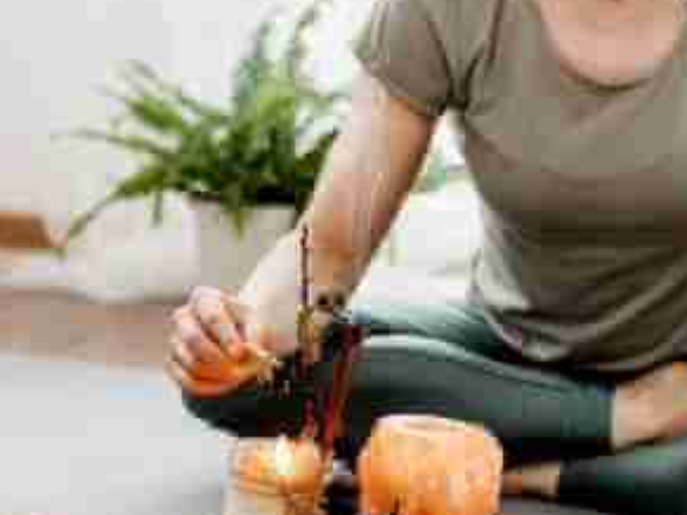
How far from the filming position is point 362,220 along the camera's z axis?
2413 mm

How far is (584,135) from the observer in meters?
2.43

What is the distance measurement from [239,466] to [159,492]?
508mm

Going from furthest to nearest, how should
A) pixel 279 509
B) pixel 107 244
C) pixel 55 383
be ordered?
pixel 107 244 → pixel 55 383 → pixel 279 509

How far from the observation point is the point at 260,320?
89.2 inches

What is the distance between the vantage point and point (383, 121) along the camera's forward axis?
247 centimetres

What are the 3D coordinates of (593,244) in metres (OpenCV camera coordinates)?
(0.23, -0.01, 2.51)

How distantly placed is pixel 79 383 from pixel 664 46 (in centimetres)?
95

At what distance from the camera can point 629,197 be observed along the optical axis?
8.01 ft

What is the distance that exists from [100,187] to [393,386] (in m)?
1.45

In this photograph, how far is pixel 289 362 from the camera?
2.15 meters

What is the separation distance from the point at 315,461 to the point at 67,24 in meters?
1.92

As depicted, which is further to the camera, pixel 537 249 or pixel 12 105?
pixel 12 105

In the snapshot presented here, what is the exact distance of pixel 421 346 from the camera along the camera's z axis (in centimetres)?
256

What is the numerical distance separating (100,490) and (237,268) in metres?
0.96

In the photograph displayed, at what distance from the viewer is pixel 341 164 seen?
245 cm

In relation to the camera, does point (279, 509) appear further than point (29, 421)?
No

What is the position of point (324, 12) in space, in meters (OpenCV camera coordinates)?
(-0.03, -0.34, 3.80)

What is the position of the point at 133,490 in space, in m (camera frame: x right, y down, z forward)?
(-0.20, 0.22, 2.62)

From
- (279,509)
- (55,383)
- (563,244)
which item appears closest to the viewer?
(279,509)

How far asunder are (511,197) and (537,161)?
0.05m

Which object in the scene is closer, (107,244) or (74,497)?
(74,497)

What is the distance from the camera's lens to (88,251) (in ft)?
12.8
